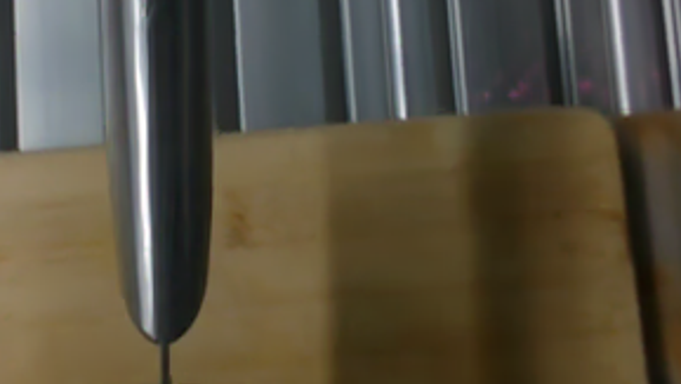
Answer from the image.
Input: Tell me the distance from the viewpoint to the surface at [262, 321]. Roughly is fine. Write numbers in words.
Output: Thirty-six centimetres
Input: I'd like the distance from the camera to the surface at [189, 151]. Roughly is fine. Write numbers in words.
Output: Sixteen centimetres
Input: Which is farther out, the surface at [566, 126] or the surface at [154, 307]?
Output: The surface at [566, 126]
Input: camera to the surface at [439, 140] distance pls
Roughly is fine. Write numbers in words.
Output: Thirty-seven centimetres
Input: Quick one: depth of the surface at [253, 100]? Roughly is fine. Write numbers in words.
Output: Thirty-eight centimetres
